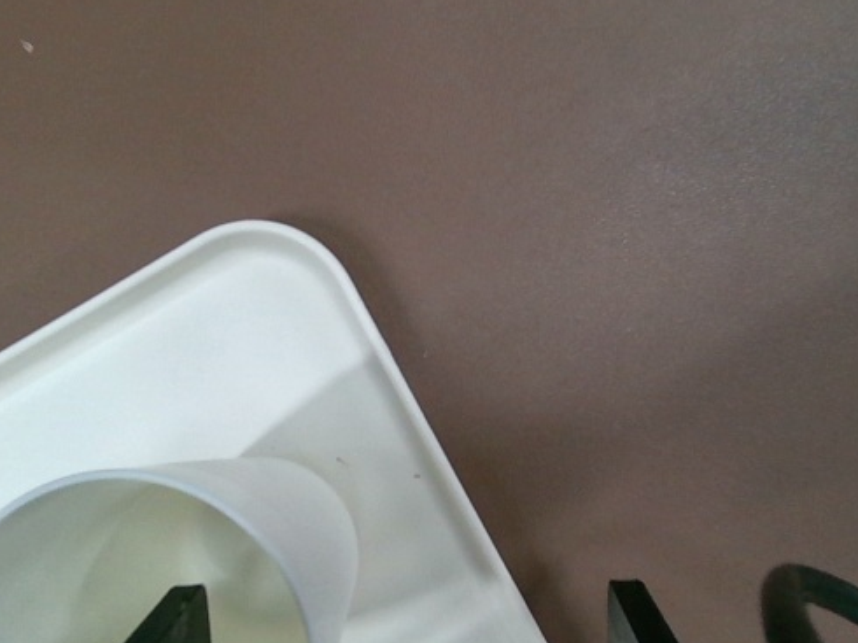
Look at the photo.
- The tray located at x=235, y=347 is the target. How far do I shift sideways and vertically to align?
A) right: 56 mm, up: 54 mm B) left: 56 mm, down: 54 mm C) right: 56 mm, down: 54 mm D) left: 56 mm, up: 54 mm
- D
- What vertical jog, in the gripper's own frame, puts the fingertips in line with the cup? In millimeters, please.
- up: 5 mm
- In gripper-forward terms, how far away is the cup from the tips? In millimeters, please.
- 5 mm
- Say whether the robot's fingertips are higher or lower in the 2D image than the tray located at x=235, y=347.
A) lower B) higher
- A
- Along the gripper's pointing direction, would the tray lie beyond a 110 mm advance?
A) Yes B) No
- B
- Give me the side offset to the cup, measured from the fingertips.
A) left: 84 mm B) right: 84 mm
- A
